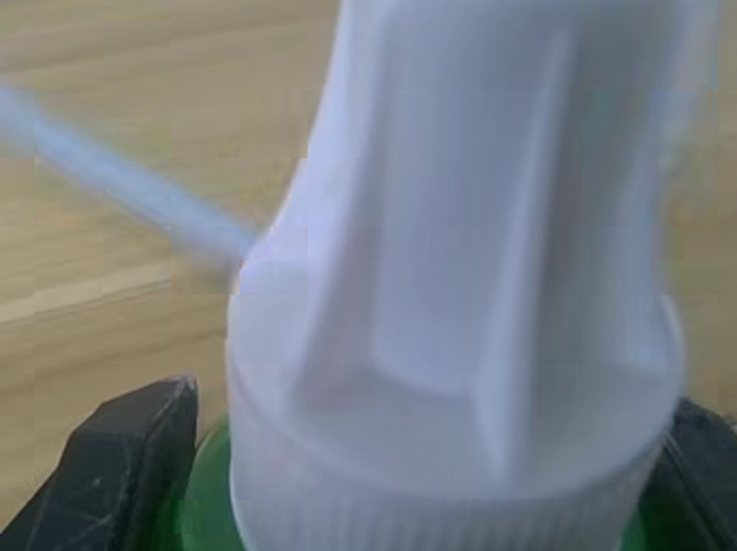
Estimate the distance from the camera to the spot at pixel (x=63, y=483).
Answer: 6.6 centimeters
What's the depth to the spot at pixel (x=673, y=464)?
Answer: 7.0 centimeters
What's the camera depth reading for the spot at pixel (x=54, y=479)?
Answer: 6.7 centimeters
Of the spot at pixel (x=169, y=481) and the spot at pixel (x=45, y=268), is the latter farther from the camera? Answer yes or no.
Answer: Yes
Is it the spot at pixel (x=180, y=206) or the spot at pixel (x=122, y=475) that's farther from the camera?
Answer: The spot at pixel (x=180, y=206)
